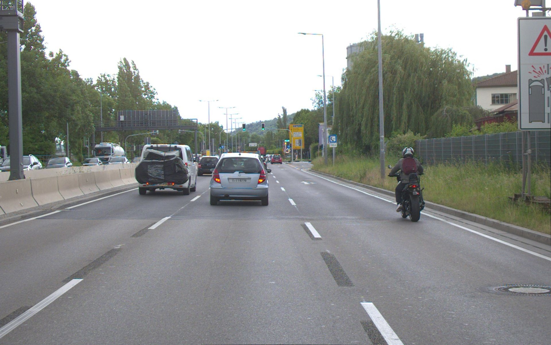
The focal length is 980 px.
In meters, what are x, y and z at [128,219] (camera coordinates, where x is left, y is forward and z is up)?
(3.36, 22.68, -1.16)

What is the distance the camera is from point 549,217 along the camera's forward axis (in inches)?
780

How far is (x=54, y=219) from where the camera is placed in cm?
2266

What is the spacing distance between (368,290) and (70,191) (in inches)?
810

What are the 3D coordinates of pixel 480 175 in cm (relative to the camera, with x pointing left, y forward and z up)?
(-750, 3565, -24)

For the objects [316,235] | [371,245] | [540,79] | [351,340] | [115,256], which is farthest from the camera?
[540,79]

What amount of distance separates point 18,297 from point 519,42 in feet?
47.5

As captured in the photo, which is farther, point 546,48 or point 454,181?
point 454,181

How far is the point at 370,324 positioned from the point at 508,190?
1801 centimetres

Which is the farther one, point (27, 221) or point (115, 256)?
point (27, 221)

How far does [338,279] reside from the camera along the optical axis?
479 inches

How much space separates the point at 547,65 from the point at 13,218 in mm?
12284

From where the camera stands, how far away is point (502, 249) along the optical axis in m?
16.1

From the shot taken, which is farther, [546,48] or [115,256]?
[546,48]

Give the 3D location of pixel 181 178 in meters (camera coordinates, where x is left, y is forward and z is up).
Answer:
(3.20, 34.08, -0.32)

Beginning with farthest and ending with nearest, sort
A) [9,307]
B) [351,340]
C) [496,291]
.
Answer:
[496,291] > [9,307] > [351,340]

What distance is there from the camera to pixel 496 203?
24.3 meters

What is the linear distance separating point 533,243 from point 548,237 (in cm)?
29

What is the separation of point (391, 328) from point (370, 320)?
0.49m

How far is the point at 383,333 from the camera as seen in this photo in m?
8.54

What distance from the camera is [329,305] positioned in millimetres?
10114

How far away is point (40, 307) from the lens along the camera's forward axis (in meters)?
9.80

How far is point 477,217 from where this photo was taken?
22.7 meters
